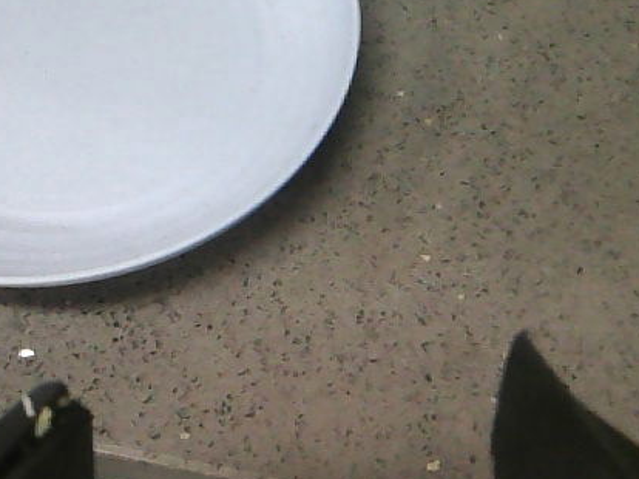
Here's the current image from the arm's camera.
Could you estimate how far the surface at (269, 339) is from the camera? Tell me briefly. The range from the camera to the surface at (269, 339) is 26.0 centimetres.
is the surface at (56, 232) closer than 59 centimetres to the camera Yes
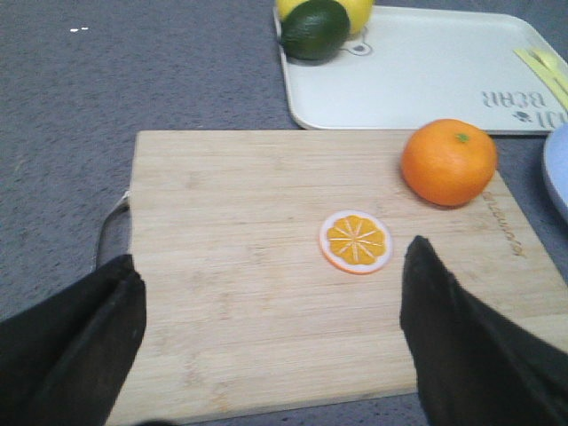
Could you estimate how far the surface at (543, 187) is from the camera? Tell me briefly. The range from the camera to the surface at (543, 187) is 42.1 centimetres.
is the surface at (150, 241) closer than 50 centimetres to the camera Yes
